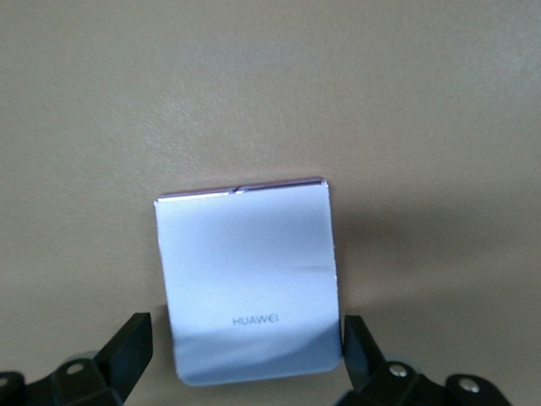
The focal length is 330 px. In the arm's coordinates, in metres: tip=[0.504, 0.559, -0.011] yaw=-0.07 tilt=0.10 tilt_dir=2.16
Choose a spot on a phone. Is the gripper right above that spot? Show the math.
Phone: pixel (247, 280)
Where the gripper would land: (251, 323)
Offset right in the picture ≈ 0.001 m
Offset up in the picture ≈ 0.027 m
Picture right, in the arm's axes = (cos(yaw), sin(yaw)) = (cos(-0.07), sin(-0.07)) = (0.998, -0.070)
Picture up, in the arm's axes = (-sin(yaw), cos(yaw)) = (0.070, 0.998)
Move = offset right · picture right + offset up · picture up = 0.001 · (0.998, -0.070) + 0.027 · (0.070, 0.998) = (0.003, 0.027) m
Goal = tip + move = (0.504, 0.559) + (0.003, 0.027) = (0.507, 0.586) m
Distance to move = √(0.003² + 0.027²) = 0.027 m
Lined up (within 0.02 m)? 0.027 ≥ 0.02, so no
